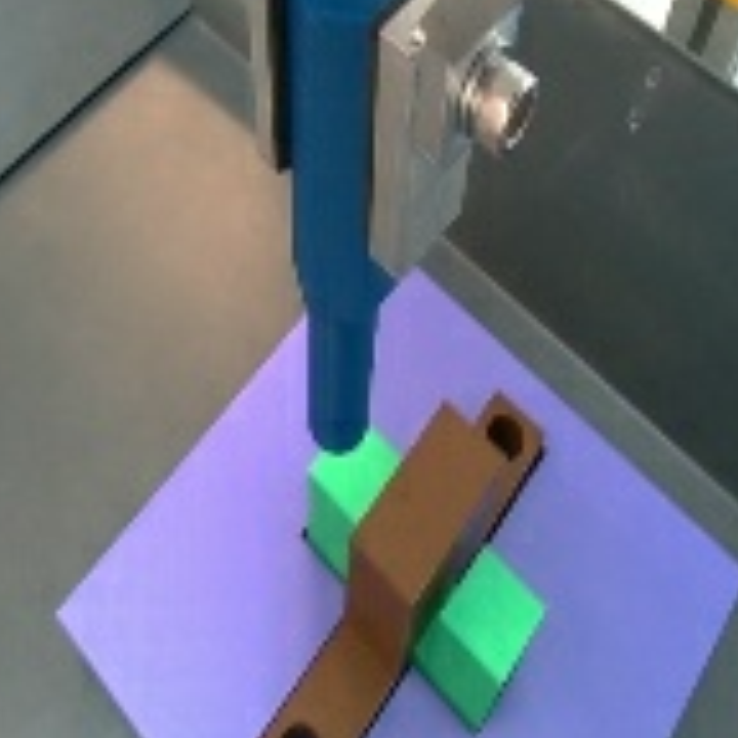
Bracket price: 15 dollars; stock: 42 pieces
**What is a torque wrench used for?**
It is used to tighten bolts or nuts to a set torque.

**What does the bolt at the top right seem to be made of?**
It seems to be made of shiny metal.

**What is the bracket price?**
The bracket price is 15 dollars.

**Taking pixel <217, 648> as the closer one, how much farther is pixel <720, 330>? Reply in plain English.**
Approximately 3.0 inches.

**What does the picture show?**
A blue rod-like tool held by metal gripper parts touches or hovers over a green block that runs under a brown bracket on a purple board.

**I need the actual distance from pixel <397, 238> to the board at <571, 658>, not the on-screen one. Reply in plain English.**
Just about 10.6 inches.

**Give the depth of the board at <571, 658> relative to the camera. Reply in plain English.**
The board at <571, 658> sits about 14.5 inches away.

